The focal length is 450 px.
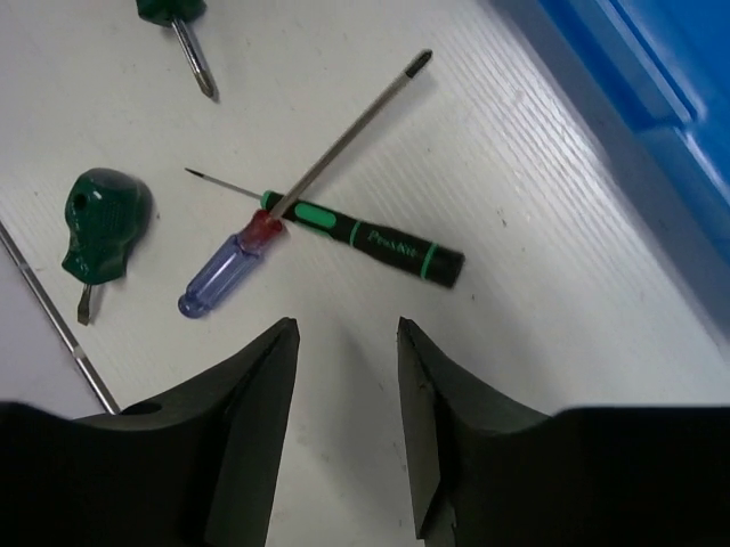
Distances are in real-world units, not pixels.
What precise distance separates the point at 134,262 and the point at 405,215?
15.7 cm

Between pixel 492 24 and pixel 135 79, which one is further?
pixel 135 79

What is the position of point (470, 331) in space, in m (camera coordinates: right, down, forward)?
(0.047, 0.023, 0.201)

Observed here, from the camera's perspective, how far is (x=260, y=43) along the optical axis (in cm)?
20.7

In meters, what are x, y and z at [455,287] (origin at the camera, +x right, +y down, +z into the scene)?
(0.040, 0.003, 0.199)

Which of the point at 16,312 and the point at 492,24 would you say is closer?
the point at 492,24

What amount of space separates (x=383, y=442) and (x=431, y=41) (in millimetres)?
186

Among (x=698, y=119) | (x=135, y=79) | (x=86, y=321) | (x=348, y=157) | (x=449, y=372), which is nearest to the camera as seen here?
(x=449, y=372)

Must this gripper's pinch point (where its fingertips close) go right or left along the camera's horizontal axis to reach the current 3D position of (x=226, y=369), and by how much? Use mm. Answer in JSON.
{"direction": "left", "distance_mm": 24}

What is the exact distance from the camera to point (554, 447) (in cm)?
3.5

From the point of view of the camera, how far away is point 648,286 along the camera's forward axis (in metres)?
0.177

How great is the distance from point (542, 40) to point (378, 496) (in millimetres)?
222

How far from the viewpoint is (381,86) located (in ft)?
0.637

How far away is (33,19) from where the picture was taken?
243mm

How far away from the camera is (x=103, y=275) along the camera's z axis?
0.778 feet

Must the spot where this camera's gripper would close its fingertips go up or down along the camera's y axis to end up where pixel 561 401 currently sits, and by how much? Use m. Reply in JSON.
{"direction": "down", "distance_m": 0.037}

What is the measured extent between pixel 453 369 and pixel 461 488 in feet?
0.146

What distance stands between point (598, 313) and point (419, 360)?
0.115m

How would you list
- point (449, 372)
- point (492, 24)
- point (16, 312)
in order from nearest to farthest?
point (449, 372) → point (492, 24) → point (16, 312)

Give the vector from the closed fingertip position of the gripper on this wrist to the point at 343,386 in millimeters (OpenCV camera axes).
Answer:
(-4, 37, 74)

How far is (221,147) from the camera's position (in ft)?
0.728

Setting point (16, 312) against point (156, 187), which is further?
point (16, 312)

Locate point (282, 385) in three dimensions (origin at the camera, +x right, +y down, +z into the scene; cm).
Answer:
(-2.2, 2.8, 11.9)

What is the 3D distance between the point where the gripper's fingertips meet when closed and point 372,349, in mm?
69

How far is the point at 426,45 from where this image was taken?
0.611 feet

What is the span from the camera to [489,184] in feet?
0.617
